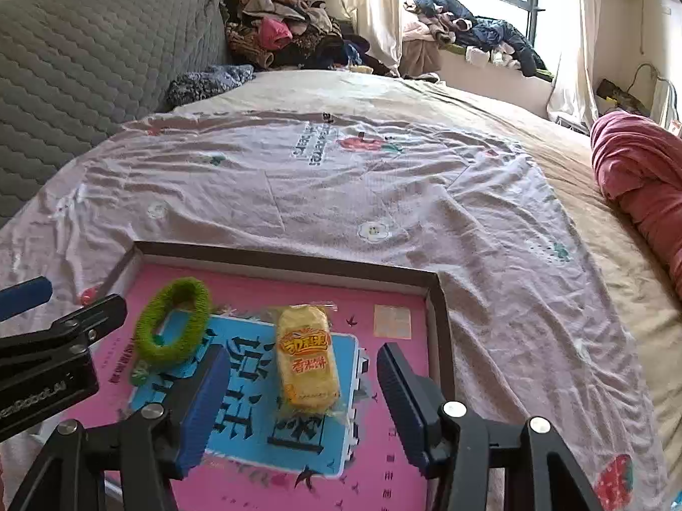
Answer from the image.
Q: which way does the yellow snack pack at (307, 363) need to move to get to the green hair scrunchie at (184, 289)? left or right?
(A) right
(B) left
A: (B) left
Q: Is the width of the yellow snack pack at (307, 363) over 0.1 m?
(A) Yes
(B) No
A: (B) No
